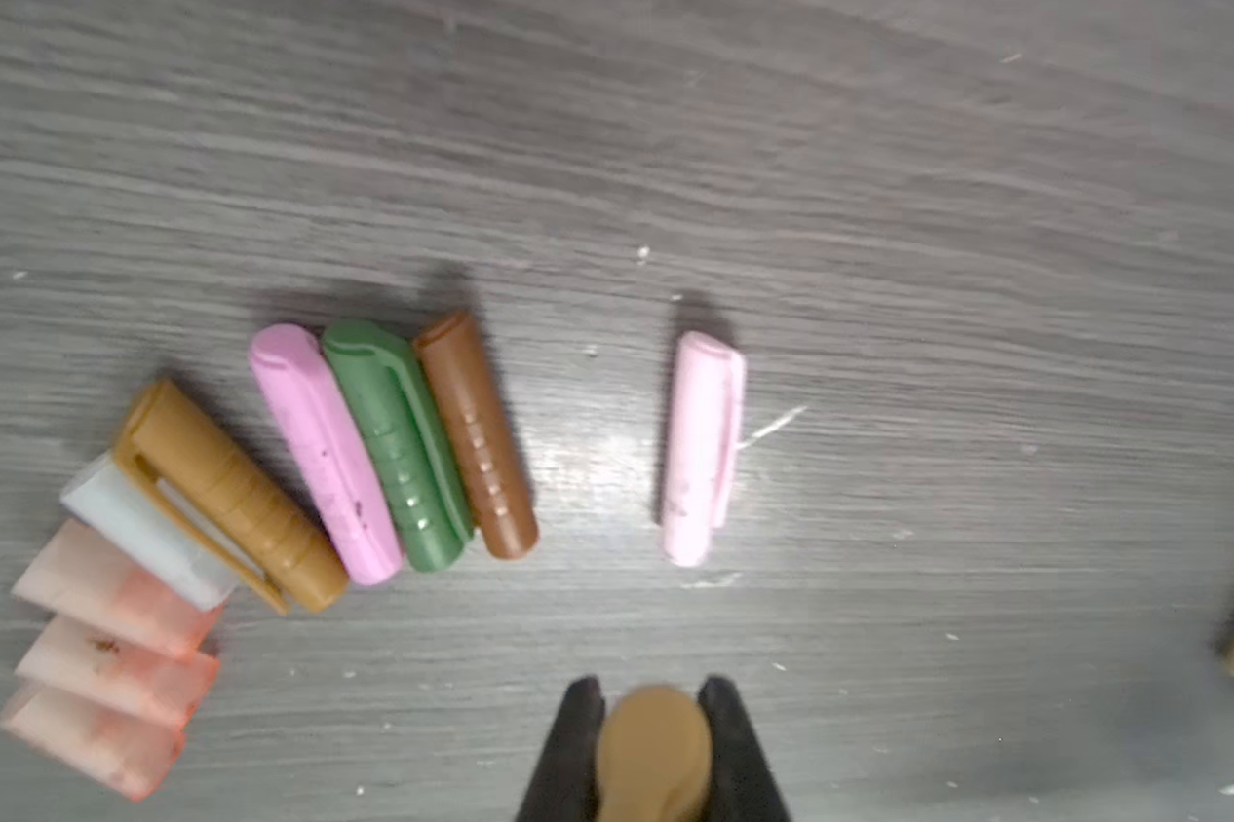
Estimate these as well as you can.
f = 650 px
<question>What is the true length of the lone pale pink plastic cap at (703, 449), not its size in pixels? (Unit: metres)</question>
<answer>0.058 metres.</answer>
<question>Depth reading at the stubby tan plastic pen cap at (646, 764)? (Unit: metres)</question>
<answer>0.073 metres.</answer>
